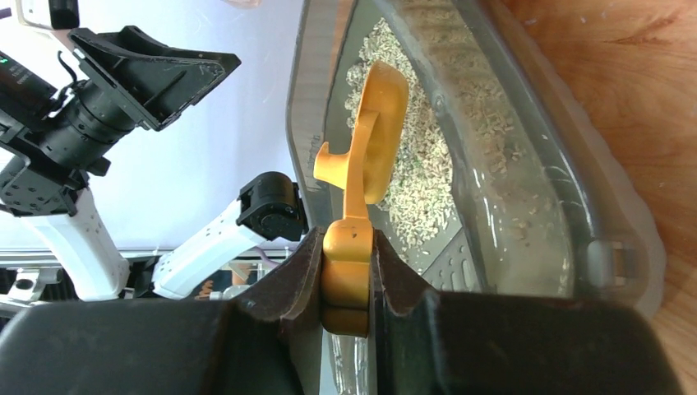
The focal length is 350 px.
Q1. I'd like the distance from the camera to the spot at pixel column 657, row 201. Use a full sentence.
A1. The estimated depth of the spot at pixel column 657, row 201 from the camera is 14.5 centimetres.

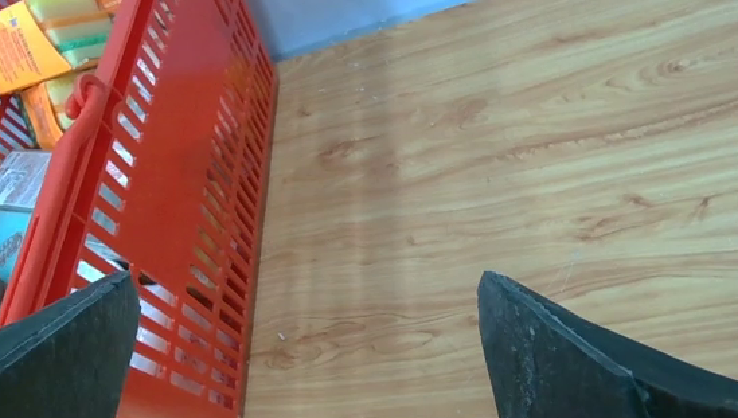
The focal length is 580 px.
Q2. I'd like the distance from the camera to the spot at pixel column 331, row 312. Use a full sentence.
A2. The estimated depth of the spot at pixel column 331, row 312 from the camera is 44.4 centimetres.

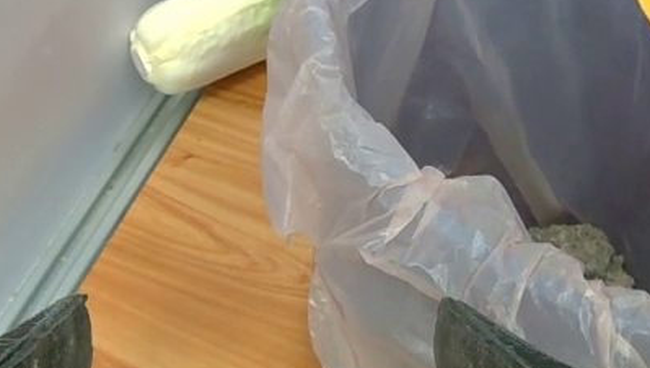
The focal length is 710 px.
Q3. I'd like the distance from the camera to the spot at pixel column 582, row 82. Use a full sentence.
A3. The estimated depth of the spot at pixel column 582, row 82 from the camera is 39.2 centimetres.

